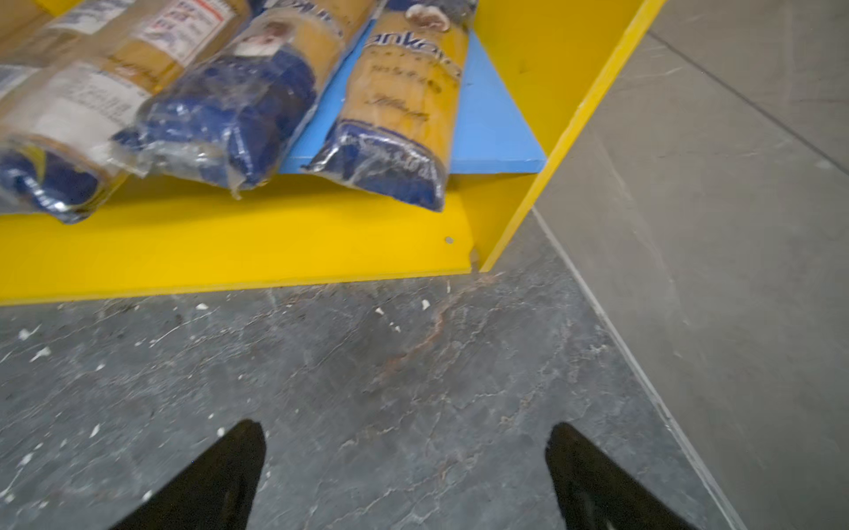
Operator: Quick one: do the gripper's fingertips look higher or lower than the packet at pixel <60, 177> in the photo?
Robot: In the photo, the gripper's fingertips appear lower than the packet at pixel <60, 177>.
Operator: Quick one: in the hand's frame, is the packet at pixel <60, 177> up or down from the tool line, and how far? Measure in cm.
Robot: You'd move 6.2 centimeters up.
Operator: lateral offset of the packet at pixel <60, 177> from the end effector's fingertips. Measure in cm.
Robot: Should be 14.3 centimeters to the left.
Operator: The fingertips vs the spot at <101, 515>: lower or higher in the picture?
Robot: The fingertips are higher in the picture.
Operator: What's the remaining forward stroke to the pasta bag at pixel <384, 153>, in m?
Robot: I'd say 0.096 meters.
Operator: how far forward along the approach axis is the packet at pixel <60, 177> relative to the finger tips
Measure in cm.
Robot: 6.6 centimeters or so.
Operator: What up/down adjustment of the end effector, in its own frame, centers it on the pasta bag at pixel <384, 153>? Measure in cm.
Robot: The gripper should go 6.7 centimeters up.
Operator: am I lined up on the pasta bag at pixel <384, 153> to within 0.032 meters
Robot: Nope
